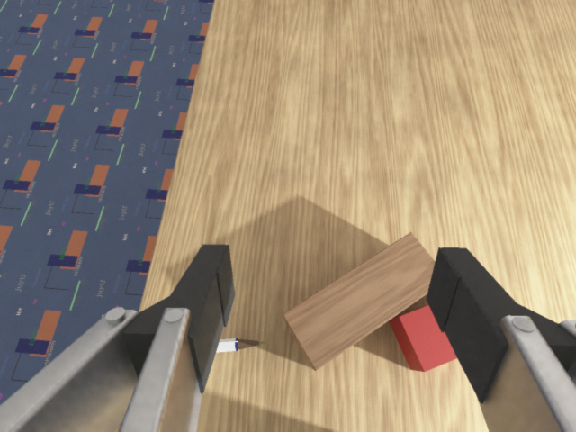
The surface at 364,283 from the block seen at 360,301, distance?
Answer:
Best guess: 1.5 cm.
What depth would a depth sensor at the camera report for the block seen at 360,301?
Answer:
Approximately 26.3 cm.
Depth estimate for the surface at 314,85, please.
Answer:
41.6 cm from the camera.
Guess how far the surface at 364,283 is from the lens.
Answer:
Close to 26.8 cm.
